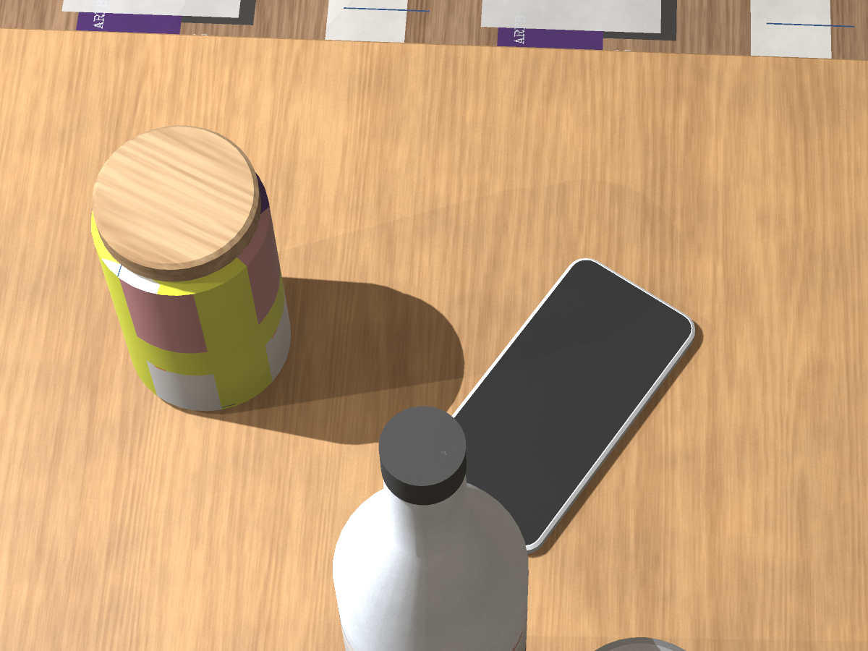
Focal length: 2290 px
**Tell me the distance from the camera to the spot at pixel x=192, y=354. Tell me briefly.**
1.061 m or so.

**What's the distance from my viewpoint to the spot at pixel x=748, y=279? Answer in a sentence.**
I'd estimate 1.149 m.

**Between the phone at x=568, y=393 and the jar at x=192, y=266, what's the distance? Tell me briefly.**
roughly 0.216 m

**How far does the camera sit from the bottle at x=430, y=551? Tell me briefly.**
Close to 0.828 m.

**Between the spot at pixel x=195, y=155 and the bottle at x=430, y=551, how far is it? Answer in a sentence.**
That's roughly 0.268 m.

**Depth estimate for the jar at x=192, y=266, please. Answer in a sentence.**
The camera is 0.995 m from the jar at x=192, y=266.

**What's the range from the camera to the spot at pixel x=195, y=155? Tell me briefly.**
About 1.018 m.

